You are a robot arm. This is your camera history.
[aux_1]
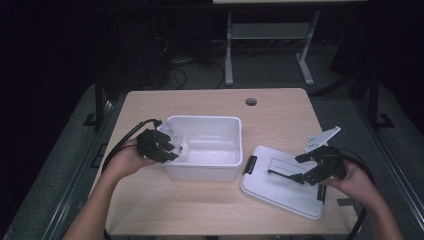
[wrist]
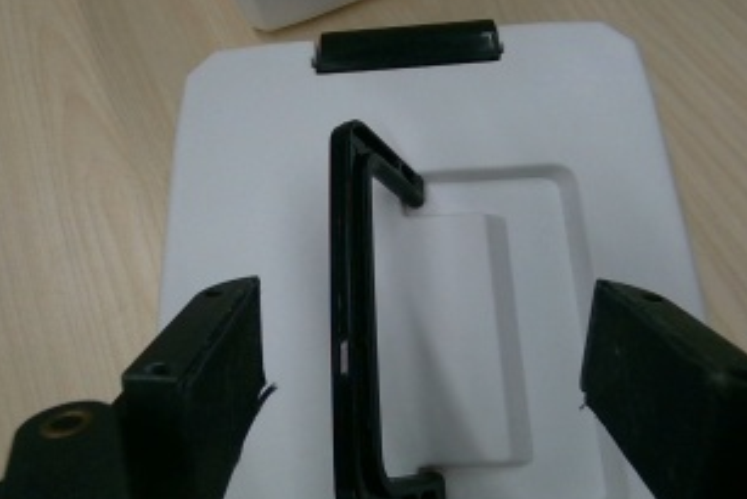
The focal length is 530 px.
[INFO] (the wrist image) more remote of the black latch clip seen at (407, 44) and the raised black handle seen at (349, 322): the black latch clip
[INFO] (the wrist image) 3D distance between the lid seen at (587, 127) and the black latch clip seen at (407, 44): 2.8 inches
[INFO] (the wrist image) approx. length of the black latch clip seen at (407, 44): 2.7 inches
